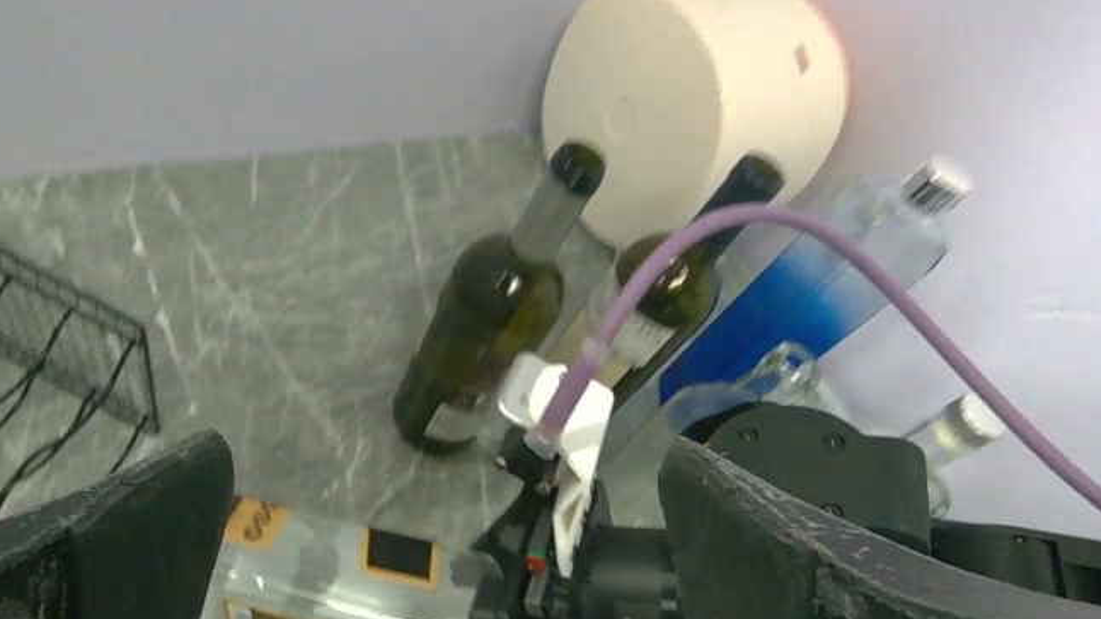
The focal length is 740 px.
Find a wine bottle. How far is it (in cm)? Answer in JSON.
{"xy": [675, 307], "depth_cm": 48.8}
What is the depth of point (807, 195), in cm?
80.4
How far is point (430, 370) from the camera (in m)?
0.510
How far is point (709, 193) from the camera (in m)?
0.630
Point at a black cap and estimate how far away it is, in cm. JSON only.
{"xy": [575, 164], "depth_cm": 37.4}
